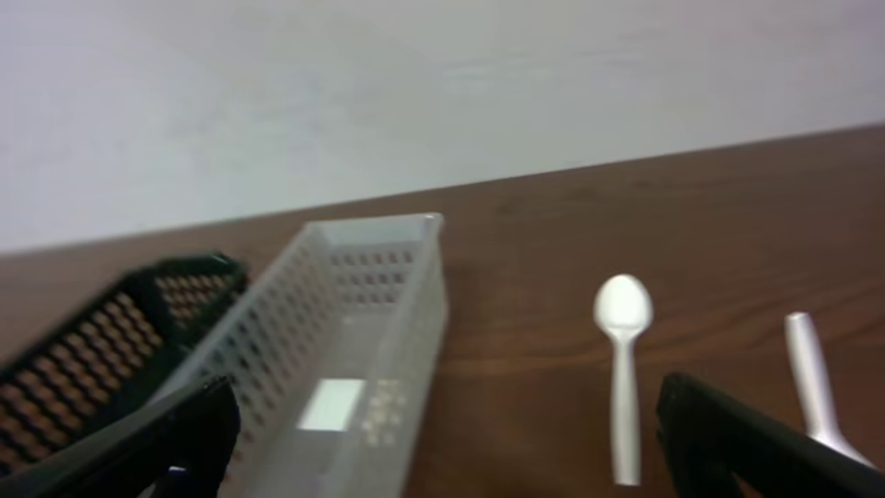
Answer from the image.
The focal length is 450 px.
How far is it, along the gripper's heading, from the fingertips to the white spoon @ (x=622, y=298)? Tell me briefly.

23.2 cm more.

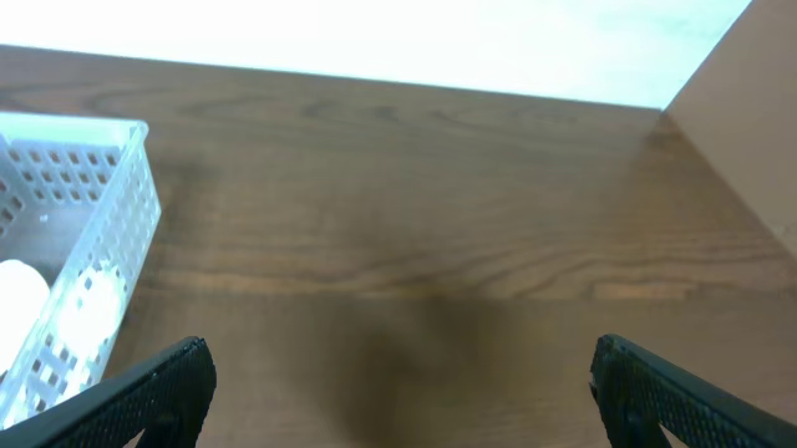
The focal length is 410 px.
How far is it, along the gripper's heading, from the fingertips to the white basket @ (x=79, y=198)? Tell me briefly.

25.0 cm more.

